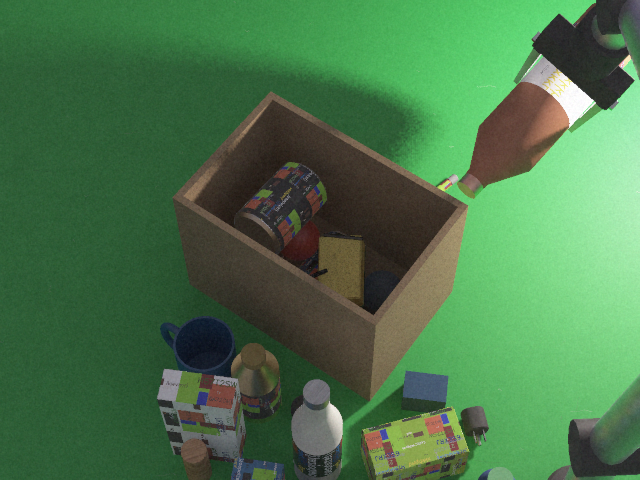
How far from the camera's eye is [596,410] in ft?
5.093

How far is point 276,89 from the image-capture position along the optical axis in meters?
1.822

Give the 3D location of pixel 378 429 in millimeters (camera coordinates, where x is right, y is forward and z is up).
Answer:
(71, 1462, -231)

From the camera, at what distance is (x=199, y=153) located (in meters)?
1.762

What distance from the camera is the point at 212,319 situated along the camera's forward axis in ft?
4.953

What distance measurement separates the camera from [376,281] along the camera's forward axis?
1.585 meters

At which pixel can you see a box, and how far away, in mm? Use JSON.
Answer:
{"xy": [415, 447], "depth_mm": 1450}

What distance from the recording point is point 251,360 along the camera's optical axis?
143.0cm

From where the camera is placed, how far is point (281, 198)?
59.29 inches

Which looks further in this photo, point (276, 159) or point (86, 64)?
point (86, 64)

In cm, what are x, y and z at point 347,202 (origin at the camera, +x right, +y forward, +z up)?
(3.7, 161.7, 5.1)

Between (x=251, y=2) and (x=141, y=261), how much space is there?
1.626 ft

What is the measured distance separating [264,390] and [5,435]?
35.1cm

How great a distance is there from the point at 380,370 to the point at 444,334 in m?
0.135

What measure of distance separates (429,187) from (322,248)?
0.584ft

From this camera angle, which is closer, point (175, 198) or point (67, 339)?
point (175, 198)

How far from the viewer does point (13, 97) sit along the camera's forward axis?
71.50 inches
